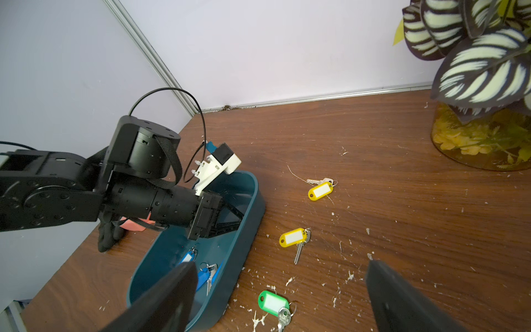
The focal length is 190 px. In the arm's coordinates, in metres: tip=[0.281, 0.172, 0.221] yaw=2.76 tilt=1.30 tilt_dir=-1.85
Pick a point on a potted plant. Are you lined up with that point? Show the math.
Potted plant: at (476, 33)
Going straight down, the gripper lands: below the image
Error right in the image ≈ 0.159 m
Error up in the image ≈ 0.125 m
Image right, in the arm's axes = (cos(yaw), sin(yaw)) = (cos(2.76), sin(2.76)) = (-0.928, 0.372)
Image up, in the arm's axes = (-sin(yaw), cos(yaw)) = (-0.372, -0.928)
Move = error right · image right + error up · image up = 0.159 · (-0.928, 0.372) + 0.125 · (-0.372, -0.928) = (-0.194, -0.057) m
New position = tip + move = (0.281, 0.172) + (-0.194, -0.057) = (0.087, 0.115) m
Length of the move = √((-0.194)² + (-0.057)²) = 0.202 m
Lined up (within 0.02 m)? 0.202 ≥ 0.02, so no
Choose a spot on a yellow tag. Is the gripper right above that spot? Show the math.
Yellow tag: at (323, 189)
Going straight down, the gripper lands: below the image
Error right in the image ≈ 0.019 m
Error up in the image ≈ 0.198 m
Image right, in the arm's axes = (cos(yaw), sin(yaw)) = (cos(2.76), sin(2.76)) = (-0.928, 0.372)
Image up, in the arm's axes = (-sin(yaw), cos(yaw)) = (-0.372, -0.928)
Move = error right · image right + error up · image up = 0.019 · (-0.928, 0.372) + 0.198 · (-0.372, -0.928) = (-0.091, -0.177) m
New position = tip + move = (0.281, 0.172) + (-0.091, -0.177) = (0.190, -0.005) m
Length of the move = √((-0.091)² + (-0.177)²) = 0.199 m
Lined up (within 0.02 m)? 0.199 ≥ 0.02, so no
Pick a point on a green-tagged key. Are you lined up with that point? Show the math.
Green-tagged key: at (271, 302)
Going straight down, the gripper lands: below the image
Error right in the image ≈ -0.088 m
Error up in the image ≈ 0.038 m
Image right, in the arm's axes = (cos(yaw), sin(yaw)) = (cos(2.76), sin(2.76)) = (-0.928, 0.372)
Image up, in the arm's axes = (-sin(yaw), cos(yaw)) = (-0.372, -0.928)
Move = error right · image right + error up · image up = -0.088 · (-0.928, 0.372) + 0.038 · (-0.372, -0.928) = (0.068, -0.068) m
New position = tip + move = (0.281, 0.172) + (0.068, -0.068) = (0.349, 0.104) m
Length of the move = √(0.068² + (-0.068)²) = 0.096 m
Lined up (within 0.02 m)? 0.096 ≥ 0.02, so no
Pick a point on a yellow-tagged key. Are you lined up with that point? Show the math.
Yellow-tagged key: at (292, 238)
Going straight down, the gripper lands: below the image
Error right in the image ≈ -0.050 m
Error up in the image ≈ 0.122 m
Image right, in the arm's axes = (cos(yaw), sin(yaw)) = (cos(2.76), sin(2.76)) = (-0.928, 0.372)
Image up, in the arm's axes = (-sin(yaw), cos(yaw)) = (-0.372, -0.928)
Move = error right · image right + error up · image up = -0.050 · (-0.928, 0.372) + 0.122 · (-0.372, -0.928) = (0.001, -0.132) m
New position = tip + move = (0.281, 0.172) + (0.001, -0.132) = (0.282, 0.040) m
Length of the move = √(0.001² + (-0.132)²) = 0.132 m
Lined up (within 0.02 m)? 0.132 ≥ 0.02, so no
